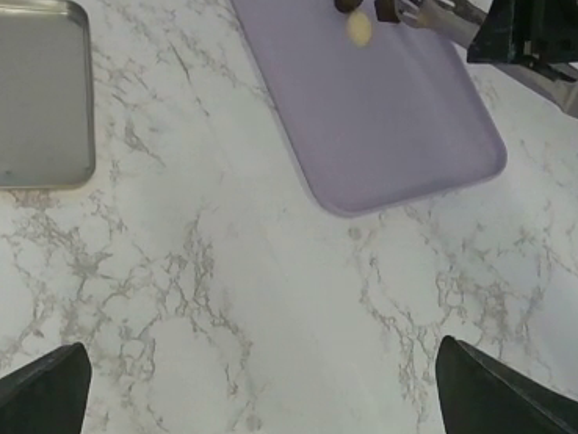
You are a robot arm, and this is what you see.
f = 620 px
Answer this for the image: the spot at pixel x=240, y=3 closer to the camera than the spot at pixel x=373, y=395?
Nope.
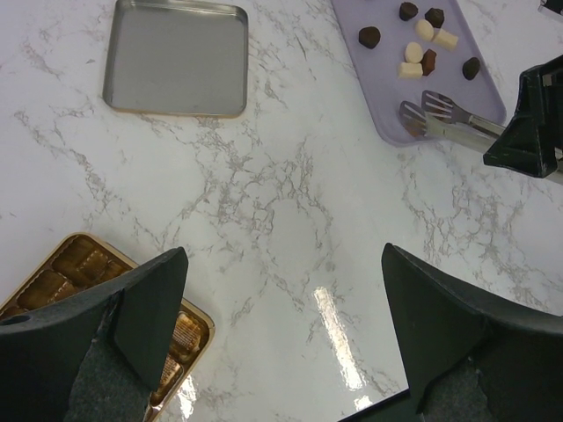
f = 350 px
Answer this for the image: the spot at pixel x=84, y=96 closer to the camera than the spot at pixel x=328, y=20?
Yep.
